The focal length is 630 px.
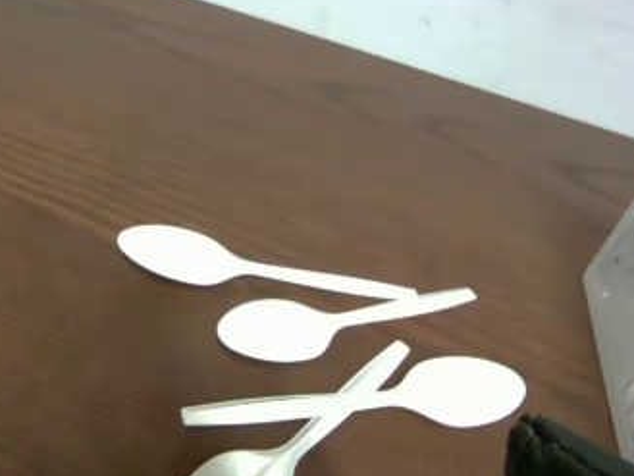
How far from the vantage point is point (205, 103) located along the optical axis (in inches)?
17.85

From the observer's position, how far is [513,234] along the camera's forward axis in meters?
0.444

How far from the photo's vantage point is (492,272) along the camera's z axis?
404mm

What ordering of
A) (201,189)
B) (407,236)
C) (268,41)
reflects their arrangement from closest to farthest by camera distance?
(201,189) < (407,236) < (268,41)

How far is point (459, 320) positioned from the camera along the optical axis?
36.2 centimetres

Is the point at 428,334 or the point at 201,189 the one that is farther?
the point at 201,189

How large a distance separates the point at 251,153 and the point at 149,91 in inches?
3.70

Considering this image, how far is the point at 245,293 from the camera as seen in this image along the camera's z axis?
32.4 cm

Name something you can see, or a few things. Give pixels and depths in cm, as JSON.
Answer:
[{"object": "spoons", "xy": [290, 330], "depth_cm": 30.4}]

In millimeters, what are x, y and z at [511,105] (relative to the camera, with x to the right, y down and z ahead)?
(172, -121, 603)

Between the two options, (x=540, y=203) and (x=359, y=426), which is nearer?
(x=359, y=426)

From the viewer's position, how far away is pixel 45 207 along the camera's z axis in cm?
32.5

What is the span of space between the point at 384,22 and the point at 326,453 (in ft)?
1.402

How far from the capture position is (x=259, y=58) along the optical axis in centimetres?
53.2

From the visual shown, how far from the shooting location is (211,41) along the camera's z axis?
532mm

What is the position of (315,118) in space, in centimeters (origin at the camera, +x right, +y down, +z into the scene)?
(-0.3, -9.1, 48.1)

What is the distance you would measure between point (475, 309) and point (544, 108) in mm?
311

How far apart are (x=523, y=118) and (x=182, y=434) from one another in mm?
448
